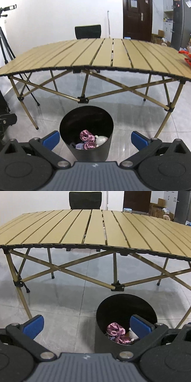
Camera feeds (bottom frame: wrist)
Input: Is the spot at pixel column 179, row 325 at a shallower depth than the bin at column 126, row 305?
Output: no
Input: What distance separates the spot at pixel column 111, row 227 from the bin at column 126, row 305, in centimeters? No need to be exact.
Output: 31
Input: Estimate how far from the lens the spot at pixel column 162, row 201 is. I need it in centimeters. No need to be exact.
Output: 326
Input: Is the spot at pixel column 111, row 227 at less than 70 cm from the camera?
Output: yes
